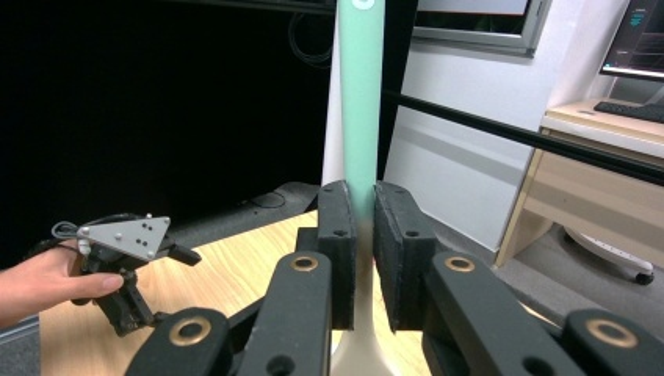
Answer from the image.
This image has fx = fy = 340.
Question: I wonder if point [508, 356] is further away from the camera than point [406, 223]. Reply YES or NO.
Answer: NO

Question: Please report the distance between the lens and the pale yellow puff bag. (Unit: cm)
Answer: No pale yellow puff bag in this image

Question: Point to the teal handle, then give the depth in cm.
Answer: [360, 102], 8.8 cm

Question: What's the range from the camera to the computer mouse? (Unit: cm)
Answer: Not in this picture

